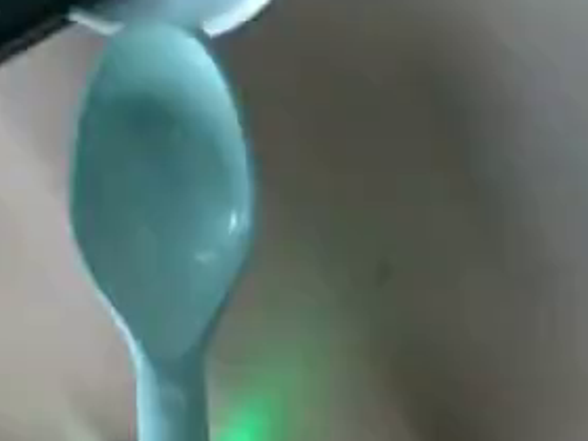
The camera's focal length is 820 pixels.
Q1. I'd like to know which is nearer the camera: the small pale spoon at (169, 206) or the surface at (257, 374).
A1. The small pale spoon at (169, 206).

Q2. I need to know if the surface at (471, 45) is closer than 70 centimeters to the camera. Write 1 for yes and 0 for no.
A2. 1

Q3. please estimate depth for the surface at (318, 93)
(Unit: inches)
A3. 14.0 inches.

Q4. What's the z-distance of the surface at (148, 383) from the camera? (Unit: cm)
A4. 13.9 centimeters.

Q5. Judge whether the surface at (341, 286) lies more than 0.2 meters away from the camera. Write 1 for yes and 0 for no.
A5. 1

